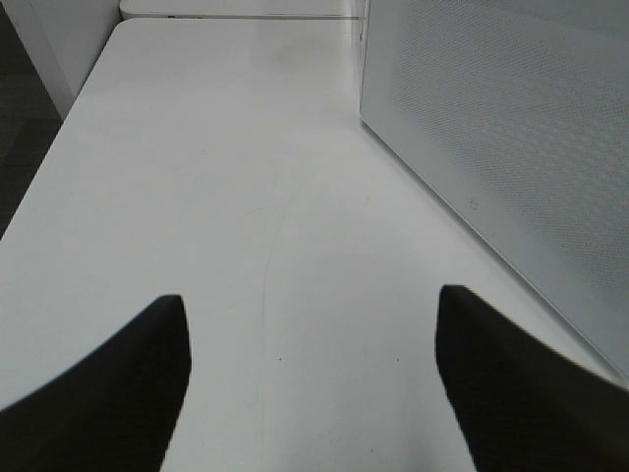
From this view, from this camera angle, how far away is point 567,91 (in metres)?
0.298

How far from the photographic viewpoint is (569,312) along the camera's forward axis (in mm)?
381

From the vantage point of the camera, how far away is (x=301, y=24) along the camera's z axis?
2.262 feet

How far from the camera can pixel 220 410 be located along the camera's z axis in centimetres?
35.1

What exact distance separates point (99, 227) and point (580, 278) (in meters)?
0.409

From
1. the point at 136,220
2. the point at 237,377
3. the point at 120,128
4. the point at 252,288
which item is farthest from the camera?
the point at 120,128

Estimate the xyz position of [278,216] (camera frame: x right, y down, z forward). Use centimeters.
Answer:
(-3.3, 0.2, 46.6)

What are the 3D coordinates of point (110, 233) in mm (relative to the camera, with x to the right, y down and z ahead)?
(-188, 18, 454)

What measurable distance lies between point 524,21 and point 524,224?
15.3 cm

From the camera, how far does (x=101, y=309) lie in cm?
40.3

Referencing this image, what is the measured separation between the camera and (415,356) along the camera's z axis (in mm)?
375

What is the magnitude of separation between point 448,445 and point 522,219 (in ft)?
0.576

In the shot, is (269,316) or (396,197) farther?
(396,197)

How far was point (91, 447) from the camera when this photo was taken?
0.071m

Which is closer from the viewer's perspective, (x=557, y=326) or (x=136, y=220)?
(x=557, y=326)

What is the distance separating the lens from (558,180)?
1.087ft

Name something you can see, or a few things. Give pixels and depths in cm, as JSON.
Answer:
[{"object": "microwave door", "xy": [510, 148], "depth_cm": 35.8}]

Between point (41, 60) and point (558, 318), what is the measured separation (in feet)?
1.906
